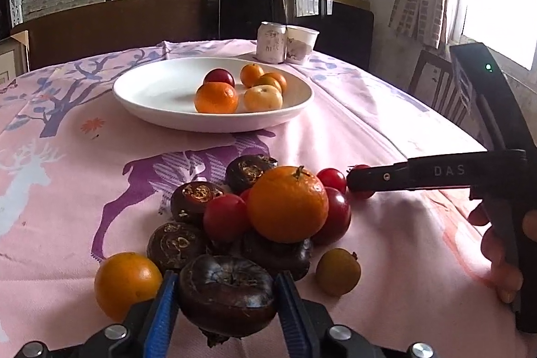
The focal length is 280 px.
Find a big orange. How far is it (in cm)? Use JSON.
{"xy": [288, 204], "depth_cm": 14.3}
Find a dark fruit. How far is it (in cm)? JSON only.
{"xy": [226, 295], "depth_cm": 10.4}
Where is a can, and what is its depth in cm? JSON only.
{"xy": [272, 42], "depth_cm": 52.6}
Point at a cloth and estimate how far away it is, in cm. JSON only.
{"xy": [0, 181], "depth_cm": 21.9}
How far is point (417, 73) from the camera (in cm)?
77.7
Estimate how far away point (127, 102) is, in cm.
26.6
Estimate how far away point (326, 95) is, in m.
0.423
